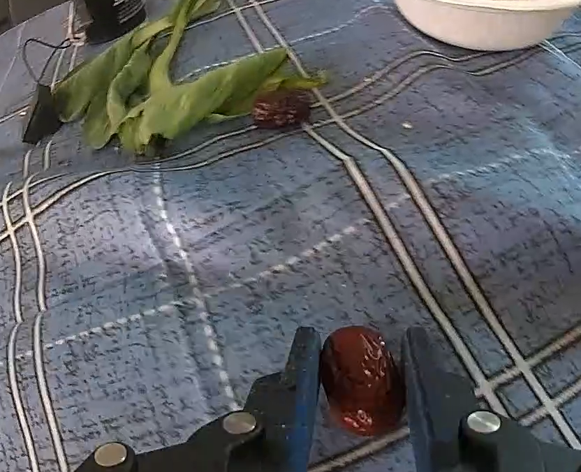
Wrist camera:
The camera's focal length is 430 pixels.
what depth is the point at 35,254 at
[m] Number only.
0.173
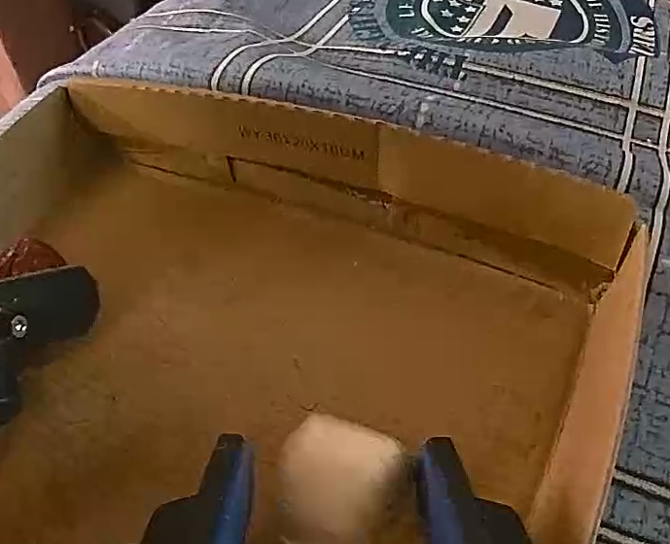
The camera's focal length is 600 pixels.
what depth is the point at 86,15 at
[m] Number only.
1.225
